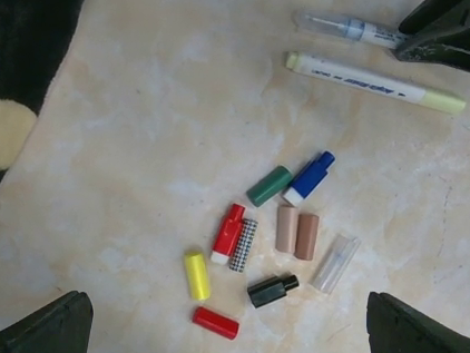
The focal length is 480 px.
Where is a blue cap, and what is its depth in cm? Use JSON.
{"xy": [312, 173], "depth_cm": 31.1}
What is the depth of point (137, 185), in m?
0.31
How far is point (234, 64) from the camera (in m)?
0.31
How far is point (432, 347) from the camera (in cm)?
10.0
